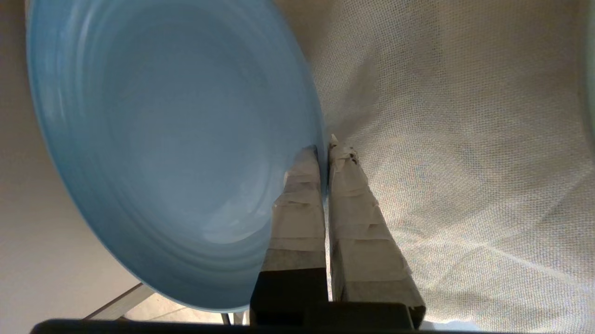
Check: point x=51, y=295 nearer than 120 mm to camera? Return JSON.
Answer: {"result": false}
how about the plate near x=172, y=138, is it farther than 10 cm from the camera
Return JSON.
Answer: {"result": true}
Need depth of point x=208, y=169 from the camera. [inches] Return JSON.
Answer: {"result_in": 8.4}
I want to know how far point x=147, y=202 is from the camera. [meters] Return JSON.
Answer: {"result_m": 0.223}
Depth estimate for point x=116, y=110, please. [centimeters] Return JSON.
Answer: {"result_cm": 21.0}
